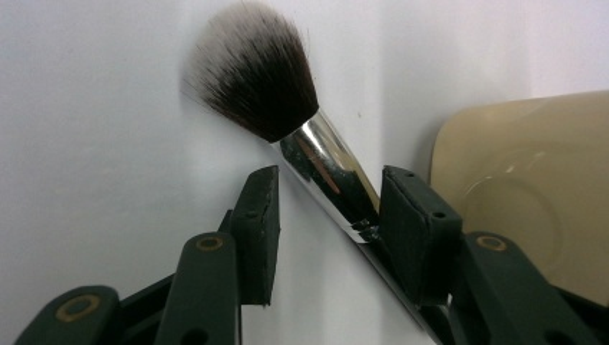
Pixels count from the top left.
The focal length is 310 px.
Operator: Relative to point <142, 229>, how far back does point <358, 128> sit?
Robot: Compared with point <142, 229>, point <358, 128> is farther from the lens by 1.0 inches.
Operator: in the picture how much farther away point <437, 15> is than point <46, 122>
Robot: Point <437, 15> is farther from the camera than point <46, 122> by 1.8 inches.
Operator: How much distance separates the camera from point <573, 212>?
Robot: The image puts point <573, 212> at a depth of 3.2 inches.
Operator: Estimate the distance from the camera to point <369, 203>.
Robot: From the lens, point <369, 203> is about 3.6 inches away.
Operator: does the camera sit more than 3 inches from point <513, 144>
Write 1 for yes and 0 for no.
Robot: 1
